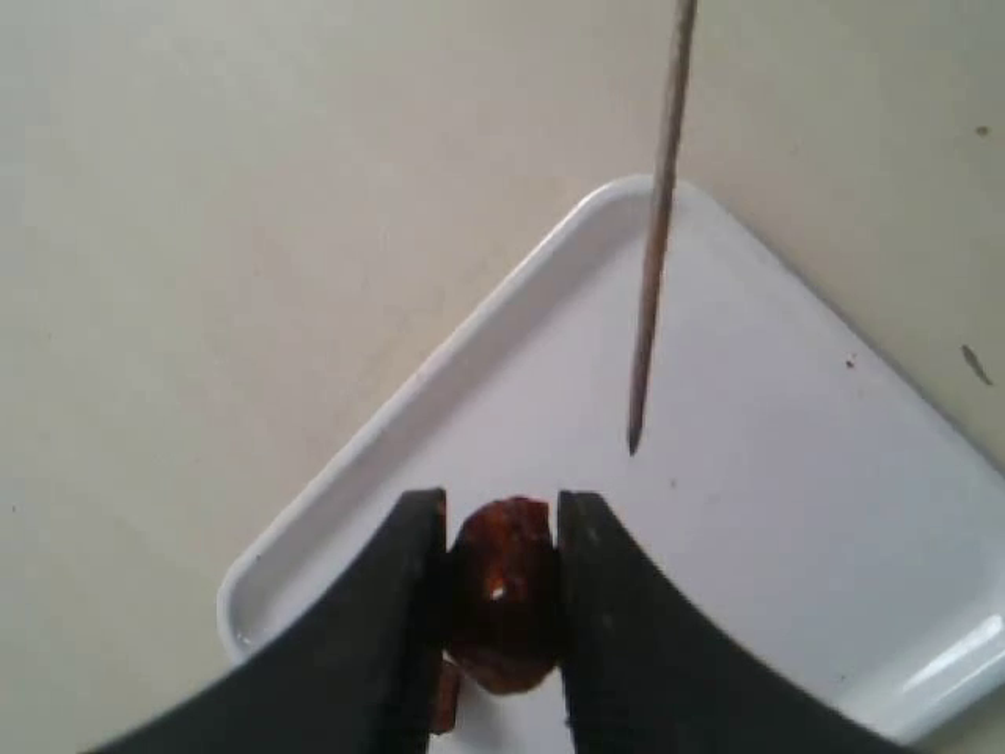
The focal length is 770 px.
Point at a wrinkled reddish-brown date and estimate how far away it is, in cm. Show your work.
Position in the image: (504, 640)
Edge pixels: (449, 595), (558, 595)
Apparent size = 558 - 449 = 109 px
Physical size ≈ 1.6 cm
Depth = focal length · physical size / apparent size = 770 · 1.6 / 109 = 11.3 cm
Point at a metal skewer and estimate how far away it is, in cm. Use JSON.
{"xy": [665, 176], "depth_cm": 25.1}
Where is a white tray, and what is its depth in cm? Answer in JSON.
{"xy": [804, 495], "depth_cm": 25.0}
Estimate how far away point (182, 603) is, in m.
0.337
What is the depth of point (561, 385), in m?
0.272
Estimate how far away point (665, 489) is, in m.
0.264
